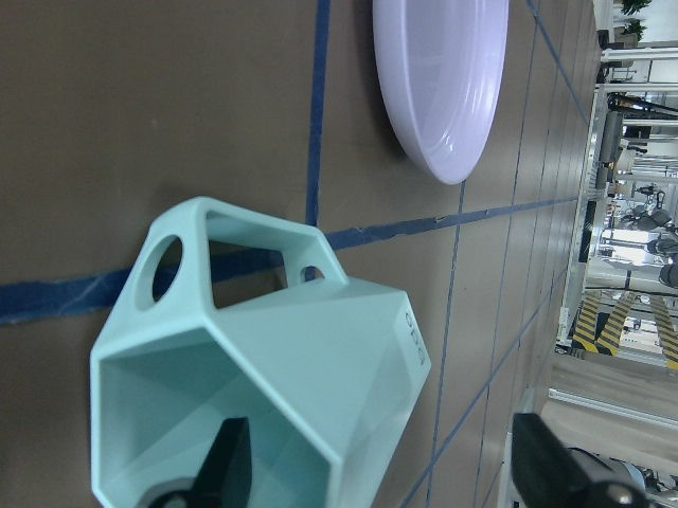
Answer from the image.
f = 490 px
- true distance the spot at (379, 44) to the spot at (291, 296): 13.9 cm
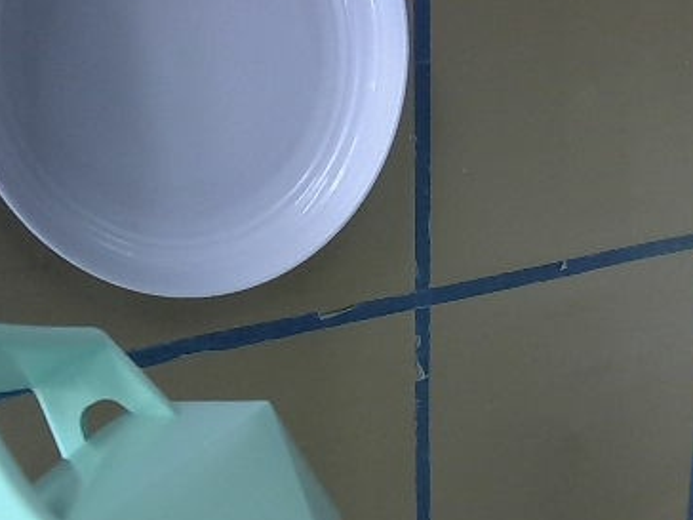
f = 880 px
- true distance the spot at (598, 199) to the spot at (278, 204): 21.9 cm
